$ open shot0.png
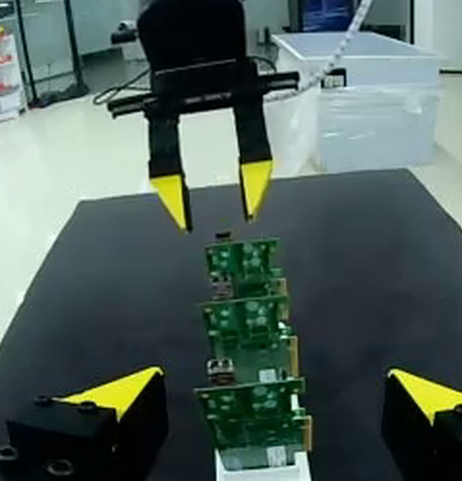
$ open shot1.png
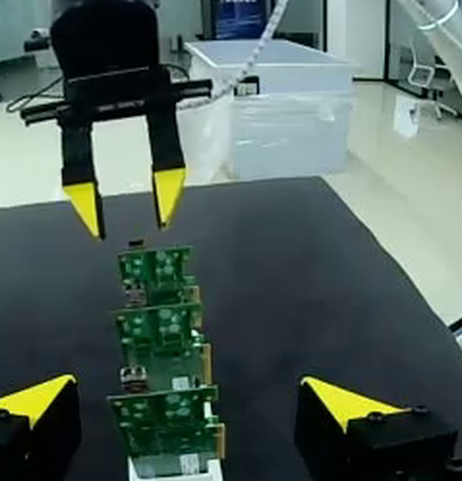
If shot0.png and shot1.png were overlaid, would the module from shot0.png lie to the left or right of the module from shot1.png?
Right

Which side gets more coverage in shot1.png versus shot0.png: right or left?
Right

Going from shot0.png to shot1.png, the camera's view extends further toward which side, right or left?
Right

